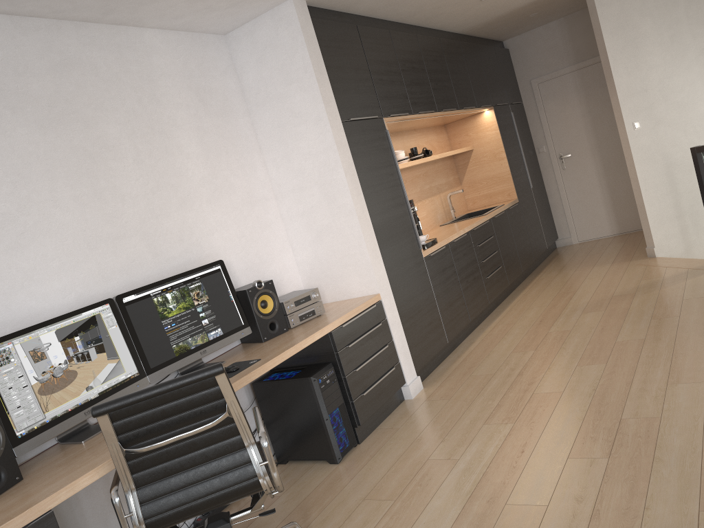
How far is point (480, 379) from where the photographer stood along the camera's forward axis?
4.06 meters

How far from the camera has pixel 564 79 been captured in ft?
24.2

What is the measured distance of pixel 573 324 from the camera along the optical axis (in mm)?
4637

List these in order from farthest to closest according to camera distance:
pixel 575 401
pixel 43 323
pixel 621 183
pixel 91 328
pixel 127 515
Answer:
pixel 621 183 → pixel 575 401 → pixel 91 328 → pixel 43 323 → pixel 127 515

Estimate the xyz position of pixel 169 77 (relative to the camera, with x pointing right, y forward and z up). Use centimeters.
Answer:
(-109, 365, 112)

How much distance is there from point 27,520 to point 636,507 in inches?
84.3

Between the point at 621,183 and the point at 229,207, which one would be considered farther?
the point at 621,183

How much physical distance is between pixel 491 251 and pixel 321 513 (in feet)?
11.4

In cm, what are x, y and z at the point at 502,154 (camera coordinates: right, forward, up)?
(167, 675, 121)

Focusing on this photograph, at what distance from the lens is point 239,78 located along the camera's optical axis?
417cm

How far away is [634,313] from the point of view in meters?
4.45

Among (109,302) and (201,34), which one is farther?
(201,34)

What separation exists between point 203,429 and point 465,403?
2.02 m

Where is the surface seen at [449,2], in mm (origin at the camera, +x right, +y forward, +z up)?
(809, 5036, 2161)

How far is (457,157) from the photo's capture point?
23.0 ft

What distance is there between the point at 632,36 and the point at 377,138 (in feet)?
9.96

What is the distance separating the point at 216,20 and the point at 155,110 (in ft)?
2.47

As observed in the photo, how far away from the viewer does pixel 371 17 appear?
477 cm

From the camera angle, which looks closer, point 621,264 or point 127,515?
point 127,515

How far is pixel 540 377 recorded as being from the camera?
3804 millimetres

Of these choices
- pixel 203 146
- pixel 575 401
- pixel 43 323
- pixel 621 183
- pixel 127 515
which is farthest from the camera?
pixel 621 183

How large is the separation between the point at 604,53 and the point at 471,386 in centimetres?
360

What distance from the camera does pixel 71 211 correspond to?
9.72ft
